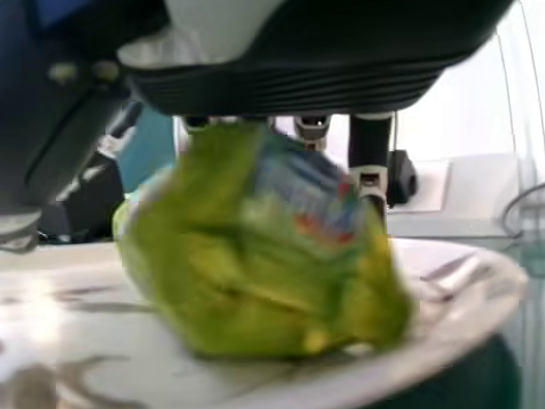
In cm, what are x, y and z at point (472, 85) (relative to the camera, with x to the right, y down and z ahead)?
(27.5, -16.6, 48.5)

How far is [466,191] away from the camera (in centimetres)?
42.8

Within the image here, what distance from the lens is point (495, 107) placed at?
1.529 ft

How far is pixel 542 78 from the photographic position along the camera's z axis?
1.389 feet

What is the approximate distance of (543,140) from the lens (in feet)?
1.40

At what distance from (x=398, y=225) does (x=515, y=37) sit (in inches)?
12.17

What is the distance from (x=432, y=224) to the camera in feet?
1.39

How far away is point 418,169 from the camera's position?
48.7 cm

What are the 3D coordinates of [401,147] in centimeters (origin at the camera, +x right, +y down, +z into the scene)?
(18.9, -8.4, 54.9)

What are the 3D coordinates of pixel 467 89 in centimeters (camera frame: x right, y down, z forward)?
(27.0, -16.1, 49.0)

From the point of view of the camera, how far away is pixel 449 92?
0.51 metres

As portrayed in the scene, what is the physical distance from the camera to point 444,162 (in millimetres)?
484

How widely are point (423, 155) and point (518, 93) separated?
0.521 feet

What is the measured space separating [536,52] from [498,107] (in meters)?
0.09

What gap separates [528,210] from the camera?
419 mm

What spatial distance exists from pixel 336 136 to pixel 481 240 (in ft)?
0.98
